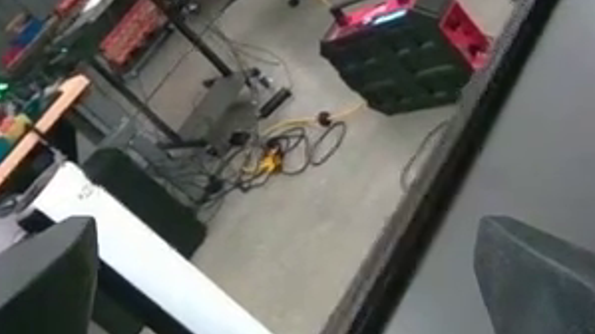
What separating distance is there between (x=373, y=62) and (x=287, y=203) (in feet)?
2.160

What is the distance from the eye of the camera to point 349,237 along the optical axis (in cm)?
213.7

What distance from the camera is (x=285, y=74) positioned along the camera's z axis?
3.488 meters

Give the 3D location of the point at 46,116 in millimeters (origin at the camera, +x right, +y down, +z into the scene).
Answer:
(-1067, -215, 2636)

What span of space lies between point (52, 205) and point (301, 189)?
4.709 feet

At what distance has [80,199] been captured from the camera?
4.055 feet

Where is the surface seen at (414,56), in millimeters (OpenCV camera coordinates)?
(374, -361, 2124)

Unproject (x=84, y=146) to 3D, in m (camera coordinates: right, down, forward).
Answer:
(-1.034, -0.101, 3.034)

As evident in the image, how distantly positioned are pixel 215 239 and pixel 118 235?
58.65 inches

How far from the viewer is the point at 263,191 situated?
2749 mm

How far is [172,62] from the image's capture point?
4804mm

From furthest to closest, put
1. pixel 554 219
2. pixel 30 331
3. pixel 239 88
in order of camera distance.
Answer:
pixel 239 88 > pixel 554 219 > pixel 30 331

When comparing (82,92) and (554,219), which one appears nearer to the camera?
(554,219)

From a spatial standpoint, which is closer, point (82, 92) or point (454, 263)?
point (454, 263)

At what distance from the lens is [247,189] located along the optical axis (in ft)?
9.421

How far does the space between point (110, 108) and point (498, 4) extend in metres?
1.744

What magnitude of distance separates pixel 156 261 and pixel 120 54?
13.418 feet

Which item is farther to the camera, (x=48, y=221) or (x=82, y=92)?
(x=82, y=92)

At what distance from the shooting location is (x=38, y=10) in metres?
2.888

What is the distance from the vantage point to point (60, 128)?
9.425ft

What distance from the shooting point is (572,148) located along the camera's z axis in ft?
1.588

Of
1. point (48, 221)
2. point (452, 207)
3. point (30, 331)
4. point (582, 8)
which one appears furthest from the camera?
point (48, 221)

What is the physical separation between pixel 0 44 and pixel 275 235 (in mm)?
2117
